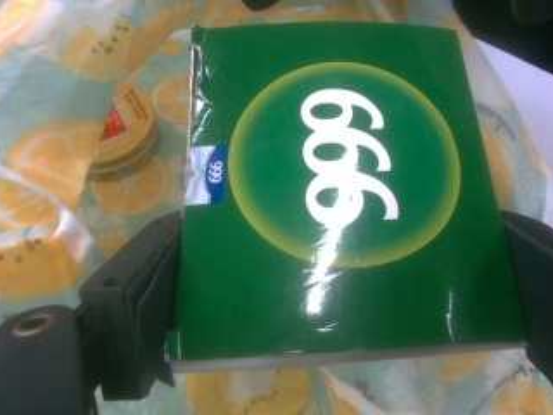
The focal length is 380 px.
distance from camera to the small round tin at pixel <123, 130>? (Unit: cm)

Its depth is about 25.0 cm.

How far is pixel <443, 45> from where the picture was taken? (Unit: cm)

Approximately 9.1 cm.

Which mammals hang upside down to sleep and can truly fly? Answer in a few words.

Bats

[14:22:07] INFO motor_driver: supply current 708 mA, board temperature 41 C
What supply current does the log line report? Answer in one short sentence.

The log line reports a supply current of 708 mA.

Which sits further from the lens, pixel <137, 338> or pixel <329, 80>?

Looks like pixel <329, 80>.

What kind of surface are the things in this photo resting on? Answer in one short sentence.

They are on a cloth or sheet printed with fruit, including orange slices.

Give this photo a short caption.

Gripper around a green package

Depth of pixel <489, 332> from the viewer? (Unit: cm)

I'd estimate 7.0 cm.

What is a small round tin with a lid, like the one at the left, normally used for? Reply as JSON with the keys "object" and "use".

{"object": "small round tin", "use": "holding small amounts of something, such as balm or sweets"}

